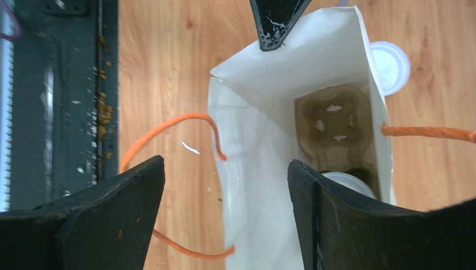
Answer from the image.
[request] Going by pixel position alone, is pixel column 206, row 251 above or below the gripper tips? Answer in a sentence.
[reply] In the picture, pixel column 206, row 251 is below the gripper tips.
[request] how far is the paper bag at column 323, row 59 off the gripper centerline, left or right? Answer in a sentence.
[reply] The off-center distance of the paper bag at column 323, row 59 from the gripper centerline is 8.0 centimetres to the right.
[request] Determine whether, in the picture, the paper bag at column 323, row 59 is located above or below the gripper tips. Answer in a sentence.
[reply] In the picture, the paper bag at column 323, row 59 is above the gripper tips.
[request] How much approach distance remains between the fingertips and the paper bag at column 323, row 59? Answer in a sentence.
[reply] Projected onto the approach axis, the distance from the fingertips to the paper bag at column 323, row 59 comes to 9.7 centimetres.
